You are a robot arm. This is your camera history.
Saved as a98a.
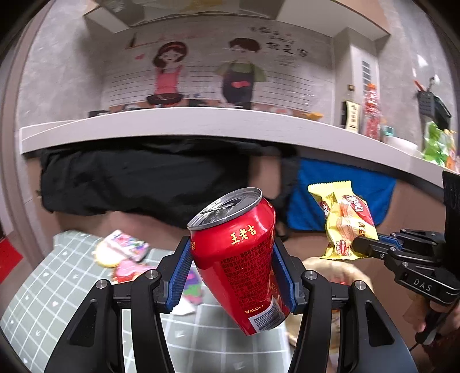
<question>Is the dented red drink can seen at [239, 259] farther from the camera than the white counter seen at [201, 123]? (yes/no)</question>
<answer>no</answer>
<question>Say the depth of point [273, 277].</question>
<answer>~10.4 cm</answer>
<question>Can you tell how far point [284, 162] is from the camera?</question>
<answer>~32.7 cm</answer>
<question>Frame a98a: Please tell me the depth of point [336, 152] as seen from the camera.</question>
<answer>~33.2 cm</answer>
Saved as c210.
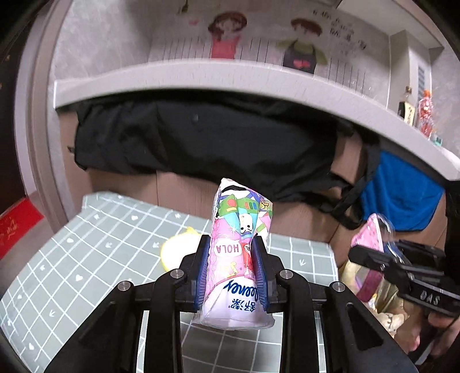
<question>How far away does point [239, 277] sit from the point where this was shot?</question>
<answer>~9.4 cm</answer>
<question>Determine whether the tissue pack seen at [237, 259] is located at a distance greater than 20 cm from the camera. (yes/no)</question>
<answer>no</answer>
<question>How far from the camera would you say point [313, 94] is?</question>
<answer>~23.0 cm</answer>
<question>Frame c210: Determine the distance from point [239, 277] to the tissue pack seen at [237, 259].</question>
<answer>~1.2 cm</answer>
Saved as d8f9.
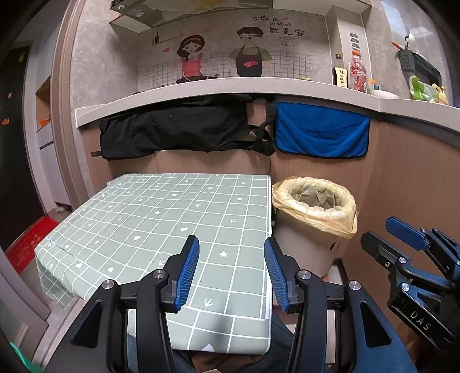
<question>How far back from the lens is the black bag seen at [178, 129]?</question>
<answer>~54.8 cm</answer>
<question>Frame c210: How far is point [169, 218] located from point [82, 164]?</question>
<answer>~29.6 cm</answer>
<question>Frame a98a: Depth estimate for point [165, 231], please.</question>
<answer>~40.0 cm</answer>
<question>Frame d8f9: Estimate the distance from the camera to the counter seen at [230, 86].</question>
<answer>~47.3 cm</answer>
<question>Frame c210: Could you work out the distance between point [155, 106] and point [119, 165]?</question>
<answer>~16.6 cm</answer>
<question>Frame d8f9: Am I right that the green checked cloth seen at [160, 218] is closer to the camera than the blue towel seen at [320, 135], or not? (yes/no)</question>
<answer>yes</answer>
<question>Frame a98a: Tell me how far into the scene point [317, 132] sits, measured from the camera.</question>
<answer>~29.8 cm</answer>
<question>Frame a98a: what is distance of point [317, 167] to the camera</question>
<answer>~33.7 cm</answer>
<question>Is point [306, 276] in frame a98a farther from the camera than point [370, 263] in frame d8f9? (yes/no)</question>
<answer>no</answer>
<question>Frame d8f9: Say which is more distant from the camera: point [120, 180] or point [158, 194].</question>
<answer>point [120, 180]</answer>
